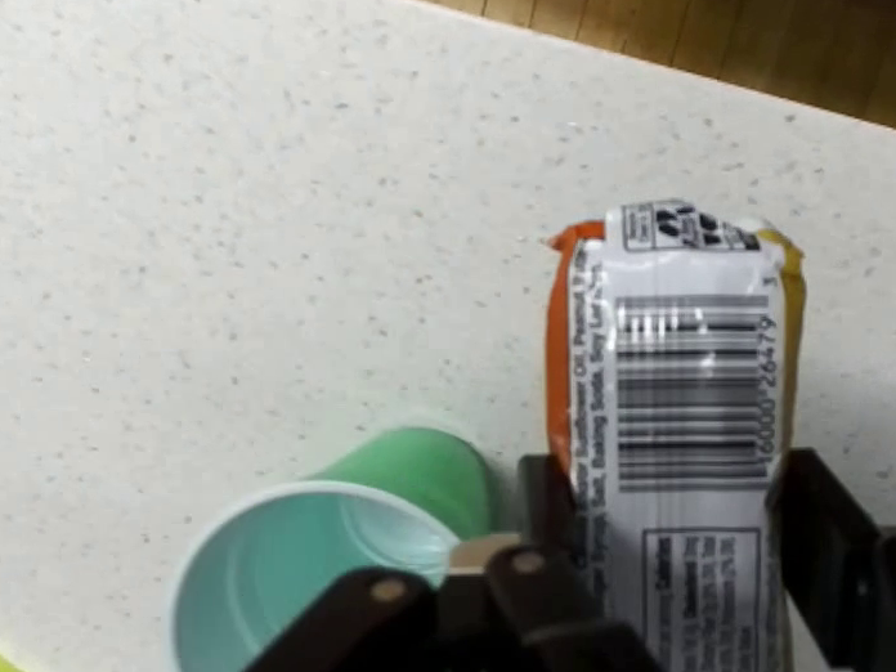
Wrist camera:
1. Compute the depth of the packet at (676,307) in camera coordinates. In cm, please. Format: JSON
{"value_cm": 16}
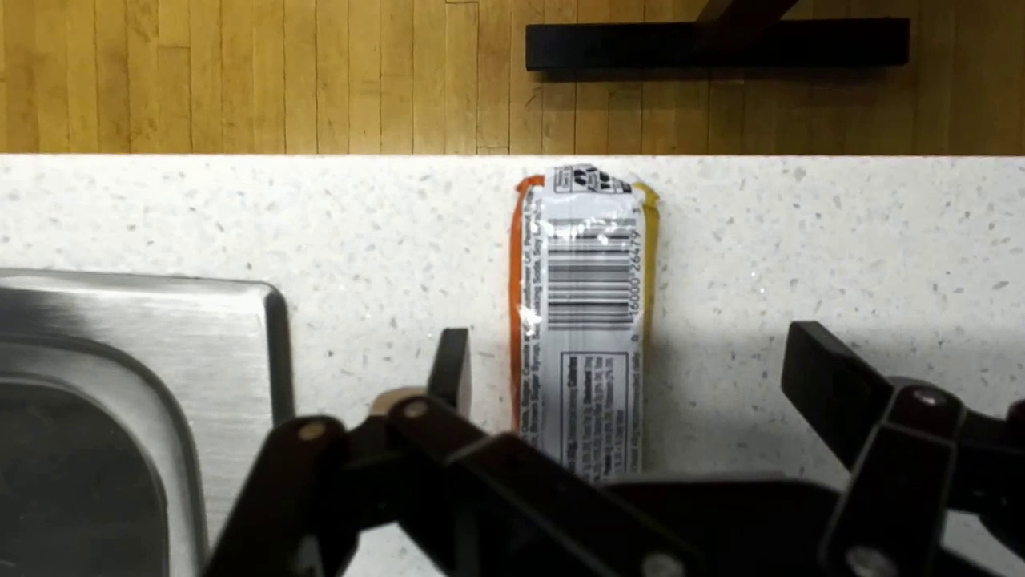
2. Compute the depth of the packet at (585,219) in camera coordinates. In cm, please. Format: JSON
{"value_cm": 17}
